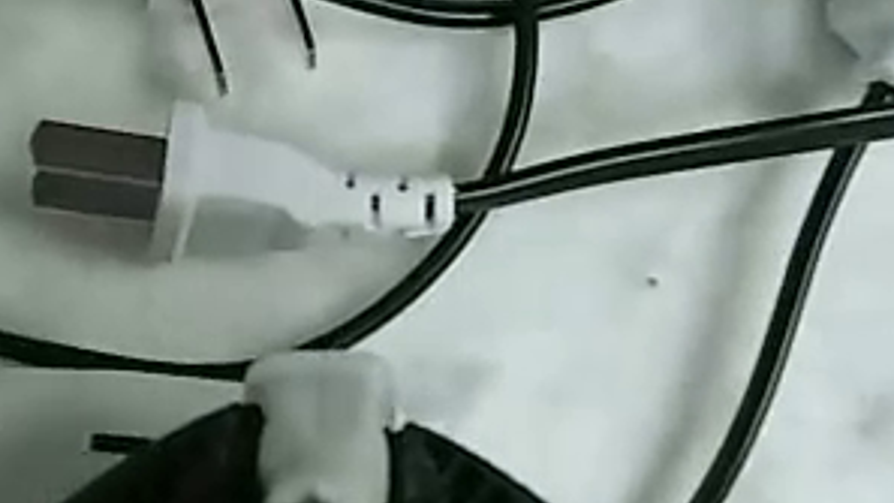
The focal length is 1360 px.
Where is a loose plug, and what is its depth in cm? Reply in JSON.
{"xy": [209, 188], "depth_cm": 16.6}
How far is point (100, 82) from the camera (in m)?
0.187
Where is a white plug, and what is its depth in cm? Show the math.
Pixel: (317, 423)
Edge pixels: (262, 482), (388, 475)
Size in pixels = √((388 - 262)² + (482 - 475)²) = 126 px
Actual size ≈ 1.2 cm
Distance = focal length × actual size / size in pixels = 1360 × 1.2 / 126 = 13.0 cm
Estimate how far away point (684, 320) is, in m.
0.189
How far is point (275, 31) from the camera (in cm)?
19.1
